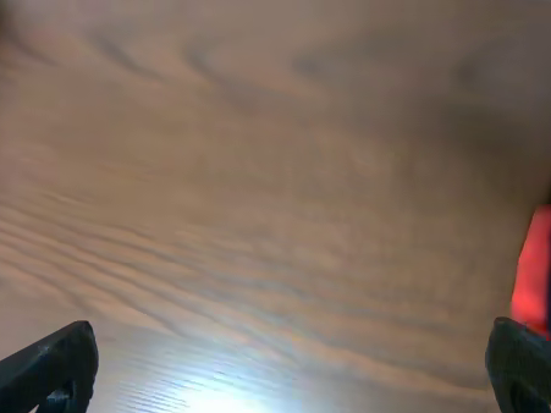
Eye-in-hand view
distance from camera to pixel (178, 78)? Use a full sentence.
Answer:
The distance from the camera to pixel (178, 78) is 36.8 centimeters.
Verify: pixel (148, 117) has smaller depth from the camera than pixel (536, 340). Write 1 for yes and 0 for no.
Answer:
0
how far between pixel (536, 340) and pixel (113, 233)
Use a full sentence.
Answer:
The segment joining pixel (536, 340) and pixel (113, 233) has a length of 33.7 centimeters.
